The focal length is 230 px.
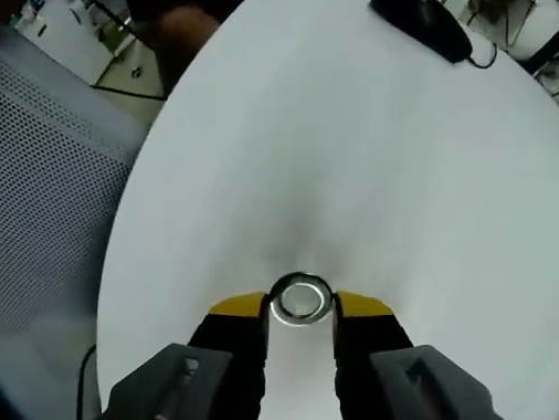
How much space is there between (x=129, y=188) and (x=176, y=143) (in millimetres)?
55

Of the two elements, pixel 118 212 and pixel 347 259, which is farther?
pixel 118 212

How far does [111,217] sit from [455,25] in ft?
1.223

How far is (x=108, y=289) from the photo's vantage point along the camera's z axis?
6.25 inches

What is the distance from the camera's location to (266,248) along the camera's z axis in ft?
0.485

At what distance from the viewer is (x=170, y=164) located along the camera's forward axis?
0.526 feet

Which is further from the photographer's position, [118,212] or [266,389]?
[118,212]

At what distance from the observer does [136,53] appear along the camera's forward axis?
109.8 cm

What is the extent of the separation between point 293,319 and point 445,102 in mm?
199

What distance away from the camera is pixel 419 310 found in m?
0.133

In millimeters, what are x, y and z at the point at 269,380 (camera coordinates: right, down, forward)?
(-10, 127, 139)

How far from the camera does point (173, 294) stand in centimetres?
15.2

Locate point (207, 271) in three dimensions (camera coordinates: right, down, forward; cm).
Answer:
(-4.9, 4.2, 15.1)

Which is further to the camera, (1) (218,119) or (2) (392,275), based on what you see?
(1) (218,119)

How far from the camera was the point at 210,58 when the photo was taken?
16.6cm

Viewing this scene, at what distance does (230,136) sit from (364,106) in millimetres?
98

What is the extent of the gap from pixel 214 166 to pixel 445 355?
0.233 m

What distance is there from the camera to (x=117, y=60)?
113.4 centimetres

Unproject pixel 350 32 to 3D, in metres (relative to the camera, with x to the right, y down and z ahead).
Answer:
(0.061, -0.155, 0.155)

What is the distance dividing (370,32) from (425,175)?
0.451 feet

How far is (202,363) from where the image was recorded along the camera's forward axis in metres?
0.054
